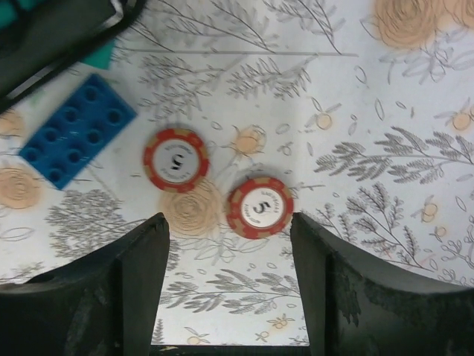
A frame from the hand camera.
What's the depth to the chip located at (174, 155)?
0.192 m
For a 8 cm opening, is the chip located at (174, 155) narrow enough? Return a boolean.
true
